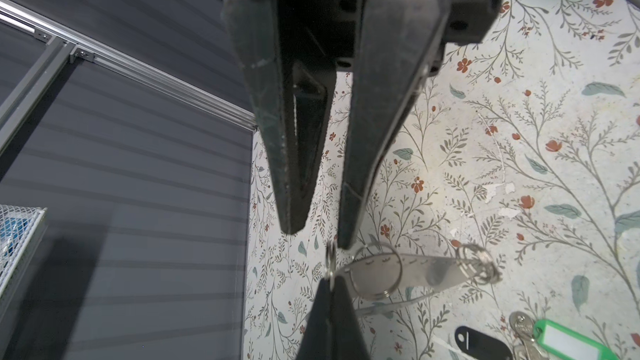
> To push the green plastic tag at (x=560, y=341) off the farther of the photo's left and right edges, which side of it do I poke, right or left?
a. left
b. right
b. right
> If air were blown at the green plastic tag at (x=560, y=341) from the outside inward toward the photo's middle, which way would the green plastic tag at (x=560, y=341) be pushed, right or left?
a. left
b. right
a. left
